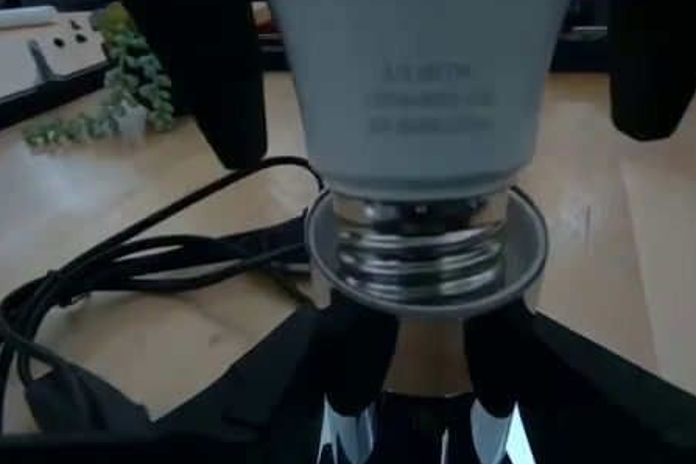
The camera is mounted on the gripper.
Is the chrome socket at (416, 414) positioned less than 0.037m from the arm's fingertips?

Yes.

